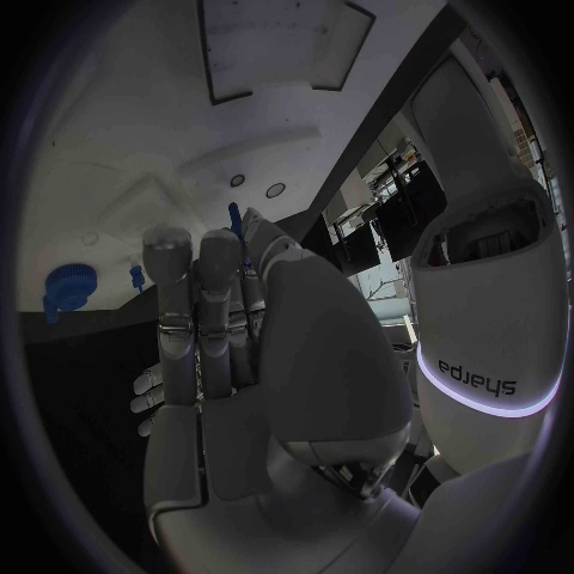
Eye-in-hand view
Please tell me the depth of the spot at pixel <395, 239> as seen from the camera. It's about 935 mm away.
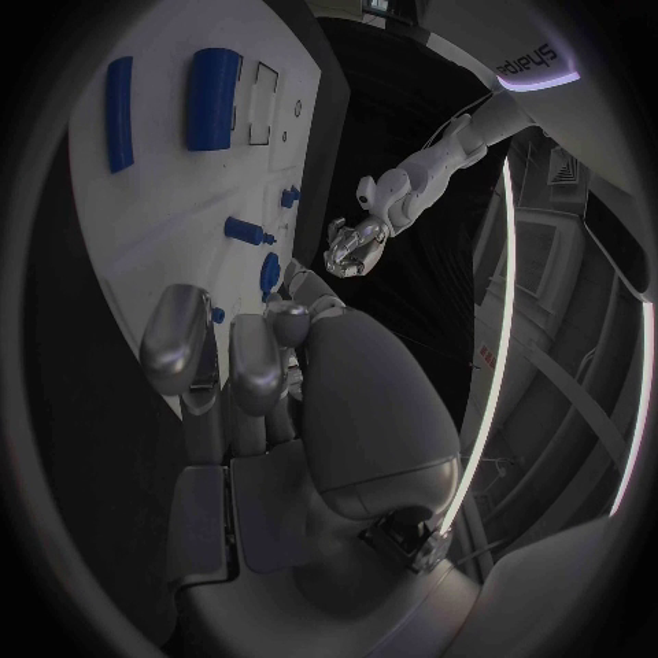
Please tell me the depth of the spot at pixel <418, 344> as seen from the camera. It's about 1007 mm away.
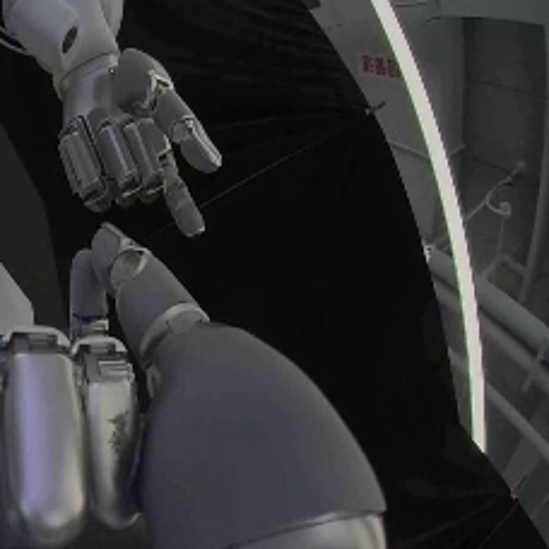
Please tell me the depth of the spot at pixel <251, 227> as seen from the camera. It's about 981 mm away.
